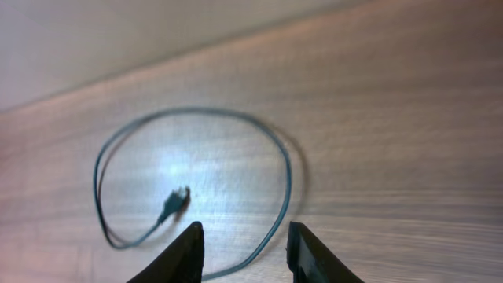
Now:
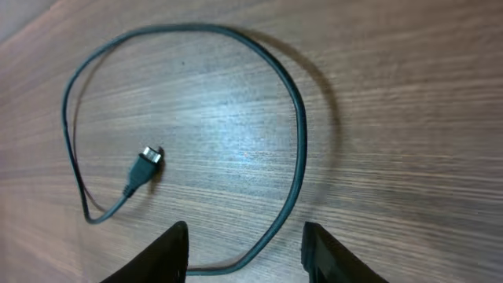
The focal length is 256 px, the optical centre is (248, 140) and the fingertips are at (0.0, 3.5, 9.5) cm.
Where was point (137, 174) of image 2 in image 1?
[168, 206]
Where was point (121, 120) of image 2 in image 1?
[152, 169]
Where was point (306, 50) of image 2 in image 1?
[291, 128]
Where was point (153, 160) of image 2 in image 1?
[182, 196]
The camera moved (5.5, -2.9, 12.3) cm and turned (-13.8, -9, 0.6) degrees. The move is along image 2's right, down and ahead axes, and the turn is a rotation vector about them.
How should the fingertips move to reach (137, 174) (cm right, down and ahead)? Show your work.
Match in image 1: (168, 206)
Lens distortion: small
Without the rotation = (168, 206) rotated by (13.8, 9, -0.6) degrees = (213, 142)
Shift in x = 213 - 137 = 76 px
Pixels from centre = 213 - 248 = -35 px
Depth = (focal length × move right - pixels from centre × move ahead) / shift = (256 × 5.5 - (-35) × 12.3) / 76 = (1408 - (-430.5)) / 76 = 1838.5 / 76 = 24.2 cm
Right of the camera = (x - centre x) × depth / focal length = (137 - 248) × 24.2 / 256 = -10.5 cm
Down from the camera = (y - centre y) × depth / focal length = (174 - 140) × 24.2 / 256 = 3.2 cm
From the fingertips = (right, down, depth) - fingertips = (-10.5, 3.2, 24.2) - (0.0, 3.5, 9.5) = (-10.5, -0.3, 14.7) cm
If I closed now, would that point be between the fingertips? no
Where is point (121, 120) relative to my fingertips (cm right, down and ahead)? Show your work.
Match in image 1: (152, 169)
Lens distortion: small
Without the rotation = (152, 169) rotated by (13.8, 9, -0.6) degrees = (196, 108)
Shift in x = 196 - 121 = 75 px
Pixels from centre = 196 - 248 = -52 px
Depth = (focal length × move right - pixels from centre × move ahead) / shift = (256 × 5.5 - (-52) × 12.3) / 75 = (1408 - (-639.6)) / 75 = 2047.6 / 75 = 27.3 cm
Right of the camera ≈ -13.7 cm
Down from the camera ≈ -2.2 cm
From the fingertips = (right, down, depth) - fingertips = (-13.7, -2.2, 27.3) - (0.0, 3.5, 9.5) = (-13.7, -5.7, 17.8) cm
If I closed now, would that point be between the fingertips? no
